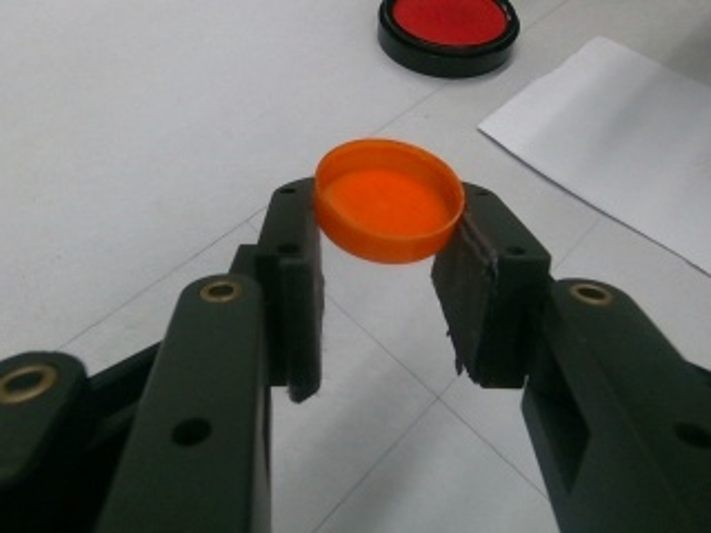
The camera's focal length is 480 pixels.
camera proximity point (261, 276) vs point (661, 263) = point (261, 276)
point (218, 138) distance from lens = 20.0 cm
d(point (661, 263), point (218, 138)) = 17.8 cm
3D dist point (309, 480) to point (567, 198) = 14.2 cm
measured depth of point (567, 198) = 19.1 cm
